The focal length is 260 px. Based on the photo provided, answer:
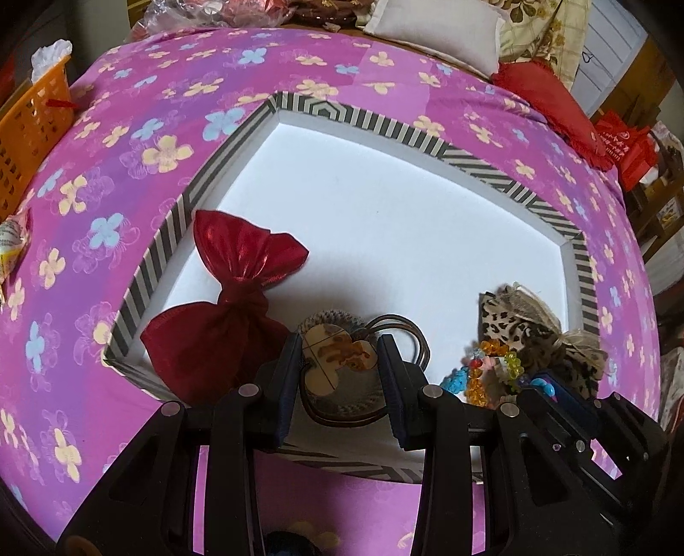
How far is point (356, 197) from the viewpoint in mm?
185

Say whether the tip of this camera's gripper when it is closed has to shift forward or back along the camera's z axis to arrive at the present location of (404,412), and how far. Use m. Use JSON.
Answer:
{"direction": "back", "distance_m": 0.057}

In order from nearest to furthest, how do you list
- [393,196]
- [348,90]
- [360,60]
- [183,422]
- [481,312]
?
[183,422] → [481,312] → [393,196] → [348,90] → [360,60]

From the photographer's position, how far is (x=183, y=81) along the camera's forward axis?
0.23 meters

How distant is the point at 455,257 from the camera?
181 mm

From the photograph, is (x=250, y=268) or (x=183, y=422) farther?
(x=250, y=268)

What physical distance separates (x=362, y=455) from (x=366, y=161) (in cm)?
20.9

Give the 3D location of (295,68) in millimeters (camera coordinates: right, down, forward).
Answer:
(-57, -281, 263)

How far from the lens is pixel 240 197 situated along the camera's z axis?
169 millimetres

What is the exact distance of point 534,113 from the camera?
1.148 feet

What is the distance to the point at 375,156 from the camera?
204 mm

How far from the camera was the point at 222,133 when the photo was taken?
192mm

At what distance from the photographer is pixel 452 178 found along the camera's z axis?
0.21 meters

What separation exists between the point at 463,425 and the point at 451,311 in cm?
11.3

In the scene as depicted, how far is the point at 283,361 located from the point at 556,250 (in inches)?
11.41

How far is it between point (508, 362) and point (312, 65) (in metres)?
0.40

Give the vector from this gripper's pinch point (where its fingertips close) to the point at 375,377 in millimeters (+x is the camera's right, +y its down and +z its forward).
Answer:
(20, 16, 0)

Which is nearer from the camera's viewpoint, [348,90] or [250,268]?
[250,268]

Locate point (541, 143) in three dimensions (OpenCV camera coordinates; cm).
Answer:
(37.2, -25.1, 32.8)

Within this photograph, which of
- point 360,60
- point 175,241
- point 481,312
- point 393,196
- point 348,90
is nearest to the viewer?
point 175,241

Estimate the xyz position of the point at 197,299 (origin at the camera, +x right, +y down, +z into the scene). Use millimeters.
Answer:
(-83, 11, 140)

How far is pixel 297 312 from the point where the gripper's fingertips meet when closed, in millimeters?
33

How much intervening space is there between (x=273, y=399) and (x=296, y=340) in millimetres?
38

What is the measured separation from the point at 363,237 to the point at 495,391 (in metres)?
0.14

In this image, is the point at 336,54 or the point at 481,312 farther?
the point at 336,54

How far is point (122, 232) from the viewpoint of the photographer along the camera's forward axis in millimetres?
147

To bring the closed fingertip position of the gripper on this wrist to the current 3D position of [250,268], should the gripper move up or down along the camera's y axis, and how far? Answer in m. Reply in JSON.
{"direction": "up", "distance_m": 0.041}
